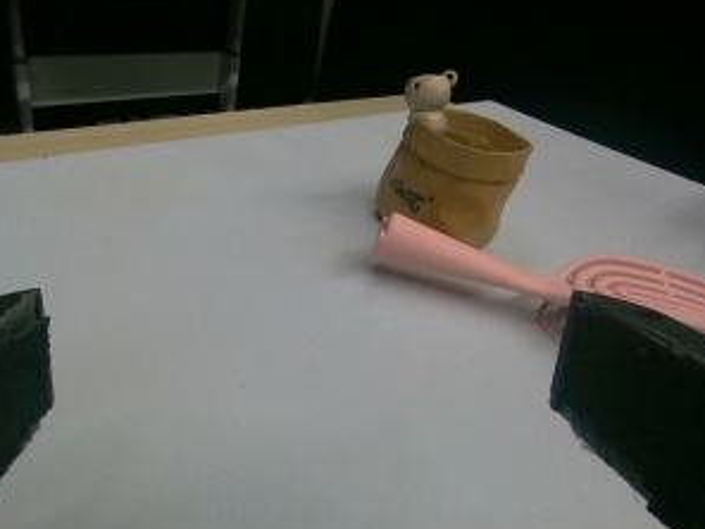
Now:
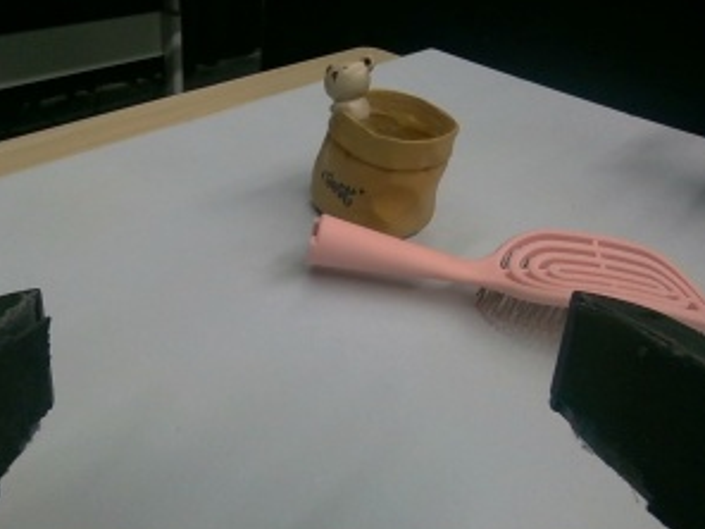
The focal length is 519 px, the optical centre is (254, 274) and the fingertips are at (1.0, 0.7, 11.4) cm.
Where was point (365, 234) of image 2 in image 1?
[435, 236]
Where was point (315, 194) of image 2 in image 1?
[380, 203]
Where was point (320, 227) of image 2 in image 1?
[390, 223]
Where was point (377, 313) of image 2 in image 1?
[438, 314]
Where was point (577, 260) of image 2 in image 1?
[645, 286]
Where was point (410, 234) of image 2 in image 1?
[475, 246]
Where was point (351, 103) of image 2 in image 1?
[429, 114]
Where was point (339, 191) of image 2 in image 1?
[407, 198]
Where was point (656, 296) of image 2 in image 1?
out of view
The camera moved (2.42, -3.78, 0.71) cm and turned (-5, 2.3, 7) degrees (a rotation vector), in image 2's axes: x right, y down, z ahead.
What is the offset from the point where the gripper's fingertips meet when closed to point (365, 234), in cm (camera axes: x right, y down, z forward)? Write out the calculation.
Same point in image 1: (435, 236)
Lens distortion: small
Without the rotation = (435, 236) rotated by (5, -2.3, -7) degrees = (405, 170)
Shift in y = 170 - 234 = -64 px
Pixels from centre = 170 - 274 = -104 px
Depth = (focal length * move down - pixels from centre * move ahead) / shift = (519 * (-3.78) - (-104) * 0.71) / (-64) = (-1961.82 - (-73.84)) / (-64) = -1887.98 / (-64) = 29.5 cm
Right of the camera = (x - centre x) * depth / focal length = (365 - 254) * 29.5 / 519 = 6.3 cm
Down from the camera = (y - centre y) * depth / focal length = (234 - 274) * 29.5 / 519 = -2.3 cm
Offset = (right, down, depth) - fingertips = (6.3, -2.3, 29.5) - (1.0, 0.7, 11.4) = (5.3, -3.0, 18.1) cm
Is that point where the fingertips would close? no
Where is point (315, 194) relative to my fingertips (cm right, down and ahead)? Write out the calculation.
Same point in image 1: (380, 203)
Lens distortion: small
Without the rotation = (380, 203) rotated by (5, -2.3, -7) degrees = (348, 143)
Shift in y = 143 - 194 = -51 px
Pixels from centre = 143 - 274 = -131 px
Depth = (focal length * move down - pixels from centre * move ahead) / shift = (519 * (-3.78) - (-131) * 0.71) / (-51) = (-1961.82 - (-93.01)) / (-51) = -1868.81 / (-51) = 36.6 cm
Right of the camera = (x - centre x) * depth / focal length = (315 - 254) * 36.6 / 519 = 4.3 cm
Down from the camera = (y - centre y) * depth / focal length = (194 - 274) * 36.6 / 519 = -5.6 cm
Offset = (right, down, depth) - fingertips = (4.3, -5.6, 36.6) - (1.0, 0.7, 11.4) = (3.3, -6.3, 25.2) cm
Is that point where the fingertips would close? no
